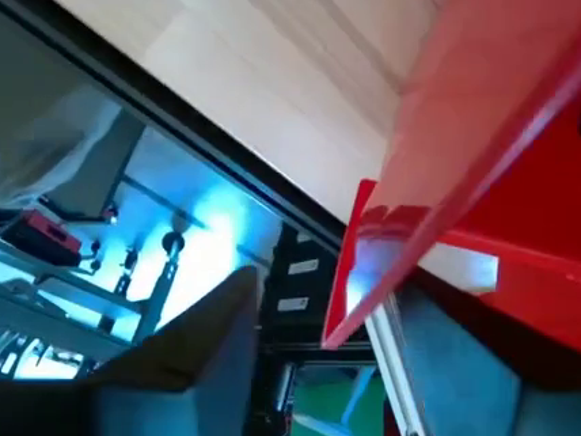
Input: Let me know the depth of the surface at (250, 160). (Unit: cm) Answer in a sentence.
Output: That's 24.2 centimeters.
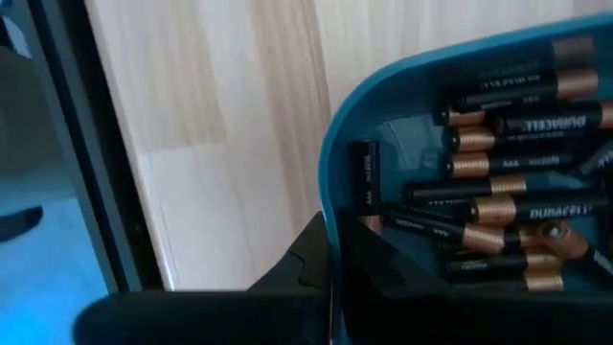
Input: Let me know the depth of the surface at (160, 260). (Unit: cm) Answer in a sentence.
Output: That's 13.6 centimeters.
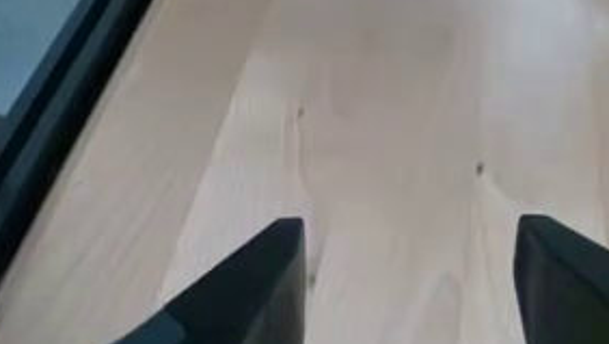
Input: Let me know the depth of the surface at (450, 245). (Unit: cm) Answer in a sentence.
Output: That's 23.8 centimeters.
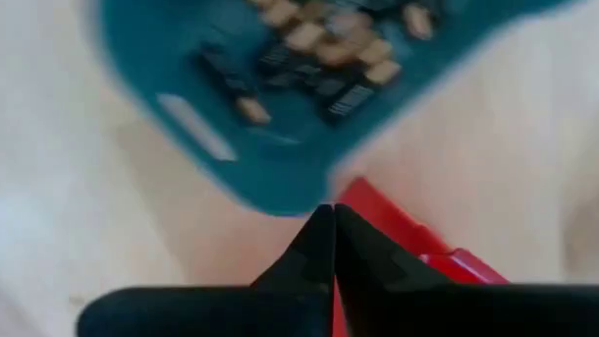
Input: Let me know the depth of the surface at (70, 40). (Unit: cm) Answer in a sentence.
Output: That's 14.7 centimeters.
